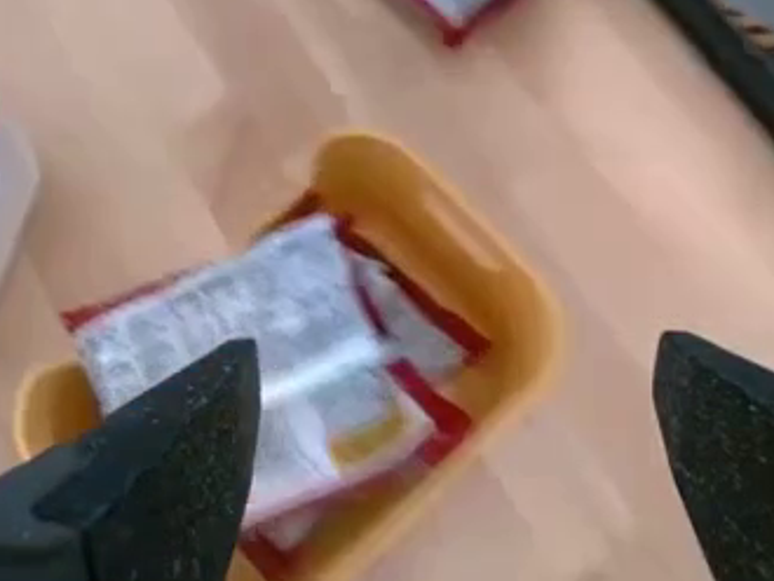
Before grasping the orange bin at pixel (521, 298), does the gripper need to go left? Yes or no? No
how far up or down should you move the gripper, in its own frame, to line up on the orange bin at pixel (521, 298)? 0.083 metres down
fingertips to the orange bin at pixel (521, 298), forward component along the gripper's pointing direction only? 0.210 metres
